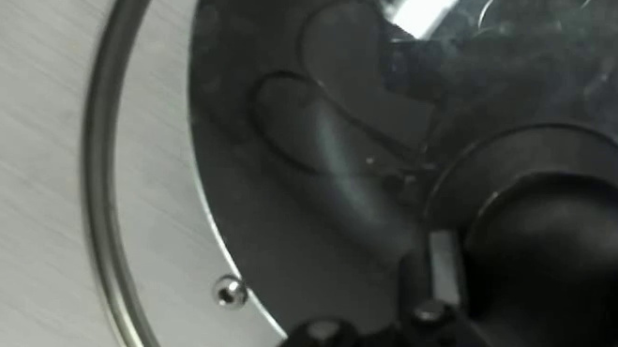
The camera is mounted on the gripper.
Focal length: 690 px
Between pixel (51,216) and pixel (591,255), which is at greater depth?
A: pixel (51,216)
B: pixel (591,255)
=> A
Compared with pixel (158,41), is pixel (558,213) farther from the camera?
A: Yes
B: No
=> B
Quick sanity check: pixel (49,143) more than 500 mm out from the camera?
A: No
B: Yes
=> A
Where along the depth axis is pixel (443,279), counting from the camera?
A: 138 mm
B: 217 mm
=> A
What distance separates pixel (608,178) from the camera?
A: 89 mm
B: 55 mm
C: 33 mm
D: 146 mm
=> D
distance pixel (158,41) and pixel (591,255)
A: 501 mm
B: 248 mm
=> B
